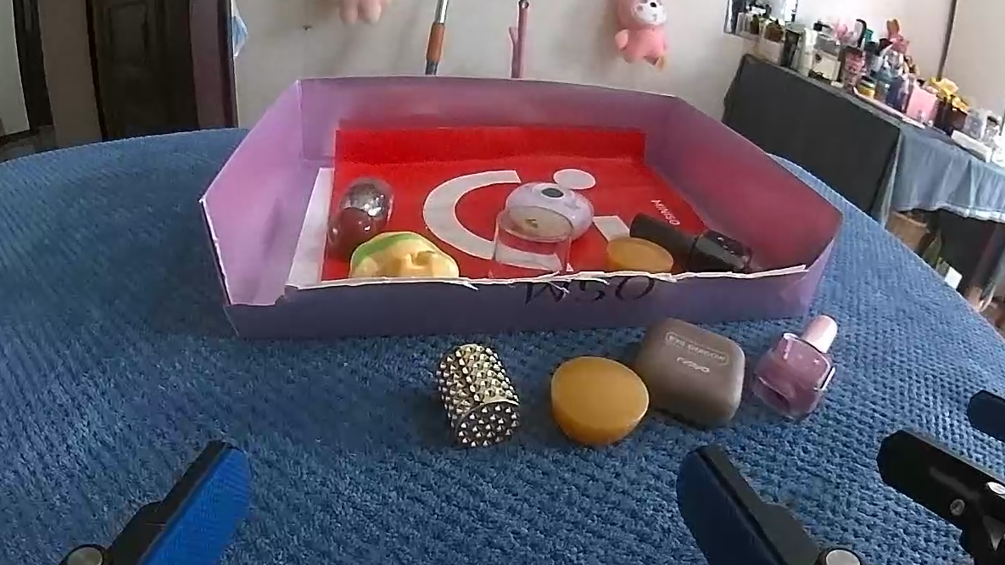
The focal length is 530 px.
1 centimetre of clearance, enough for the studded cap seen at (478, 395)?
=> No.
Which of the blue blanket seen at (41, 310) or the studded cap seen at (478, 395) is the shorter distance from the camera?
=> The studded cap.
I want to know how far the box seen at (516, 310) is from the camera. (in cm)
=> 22.0 centimetres.
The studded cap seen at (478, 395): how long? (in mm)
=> 38 millimetres.
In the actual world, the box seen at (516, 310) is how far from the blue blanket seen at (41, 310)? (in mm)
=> 258 millimetres.
